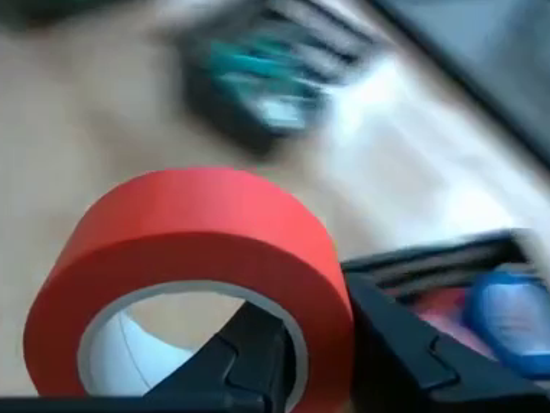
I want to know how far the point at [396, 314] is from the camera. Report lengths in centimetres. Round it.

~9 centimetres.

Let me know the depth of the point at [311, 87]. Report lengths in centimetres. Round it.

~37 centimetres.

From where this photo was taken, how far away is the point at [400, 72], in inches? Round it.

~19 inches.

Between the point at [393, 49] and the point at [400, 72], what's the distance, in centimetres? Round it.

~4 centimetres.

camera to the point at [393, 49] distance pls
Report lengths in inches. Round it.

~20 inches.

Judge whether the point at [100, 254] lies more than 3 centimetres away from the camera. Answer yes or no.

Yes.

